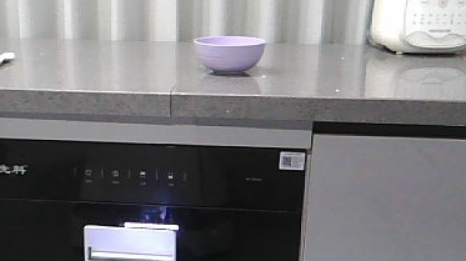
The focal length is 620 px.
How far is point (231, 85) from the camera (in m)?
1.03
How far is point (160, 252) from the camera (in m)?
1.09
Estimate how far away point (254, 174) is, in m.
1.02
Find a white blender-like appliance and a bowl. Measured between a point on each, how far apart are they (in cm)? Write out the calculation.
White blender-like appliance: pixel (425, 11), depth ≈ 128.5 cm
Bowl: pixel (223, 54), depth ≈ 109.3 cm
Difference across the image ≈ 45.1 cm
Depth difference = 128.5 − 109.3 = 19.2 cm
Straight-line distance = √(difference across the image² + depth difference²) = √(45.1² + 19.2²) = 49.0 cm
